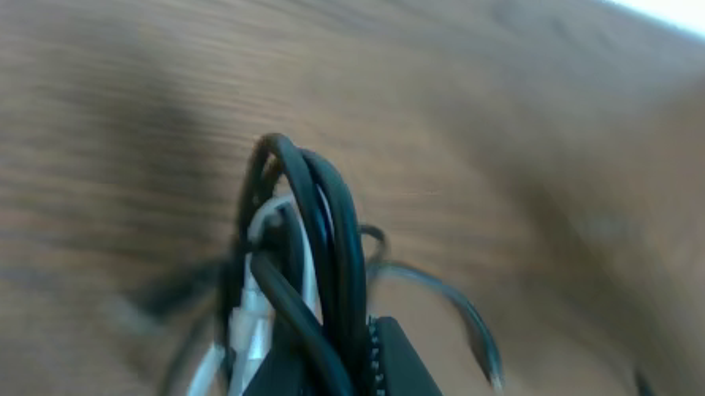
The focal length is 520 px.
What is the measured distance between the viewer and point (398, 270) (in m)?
0.330

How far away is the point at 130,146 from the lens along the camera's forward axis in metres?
0.274

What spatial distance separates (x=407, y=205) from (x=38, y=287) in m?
0.220

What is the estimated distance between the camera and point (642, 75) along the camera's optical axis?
600 mm

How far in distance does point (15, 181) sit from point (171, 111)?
0.088 meters

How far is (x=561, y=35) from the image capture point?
1.775 feet

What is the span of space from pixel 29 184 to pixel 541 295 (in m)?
0.334

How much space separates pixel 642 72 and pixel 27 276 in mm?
643

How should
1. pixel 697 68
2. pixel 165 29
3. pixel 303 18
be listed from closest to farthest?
pixel 165 29, pixel 303 18, pixel 697 68

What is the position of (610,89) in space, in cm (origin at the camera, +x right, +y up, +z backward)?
(27.7, 11.7, -54.9)

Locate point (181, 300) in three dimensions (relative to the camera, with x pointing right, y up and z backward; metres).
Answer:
(-0.086, -0.051, -0.259)

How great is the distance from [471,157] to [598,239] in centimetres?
13.8

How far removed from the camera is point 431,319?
329 millimetres

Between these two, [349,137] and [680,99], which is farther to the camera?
[680,99]

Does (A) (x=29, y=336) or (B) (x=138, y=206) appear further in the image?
(B) (x=138, y=206)

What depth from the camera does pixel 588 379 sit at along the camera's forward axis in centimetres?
37.6

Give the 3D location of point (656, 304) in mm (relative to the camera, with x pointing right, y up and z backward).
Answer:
(259, -91, -446)

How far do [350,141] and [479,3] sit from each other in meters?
0.239

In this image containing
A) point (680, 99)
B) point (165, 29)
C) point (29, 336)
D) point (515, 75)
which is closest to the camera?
point (29, 336)

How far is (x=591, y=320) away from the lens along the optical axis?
399 millimetres

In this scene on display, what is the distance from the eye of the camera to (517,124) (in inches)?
17.58

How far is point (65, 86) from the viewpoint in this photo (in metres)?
0.268

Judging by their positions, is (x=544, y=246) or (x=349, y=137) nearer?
(x=349, y=137)
